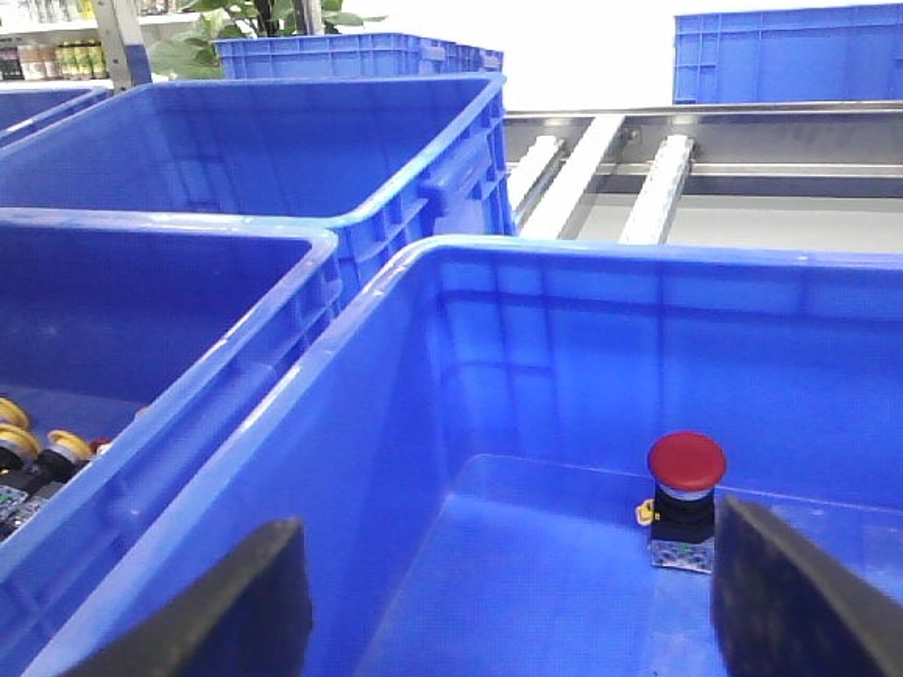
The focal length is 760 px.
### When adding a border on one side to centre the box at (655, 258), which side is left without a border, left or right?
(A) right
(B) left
B

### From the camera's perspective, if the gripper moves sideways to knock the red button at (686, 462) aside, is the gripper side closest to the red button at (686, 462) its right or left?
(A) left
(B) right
B

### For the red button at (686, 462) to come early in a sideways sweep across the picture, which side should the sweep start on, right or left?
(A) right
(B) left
A

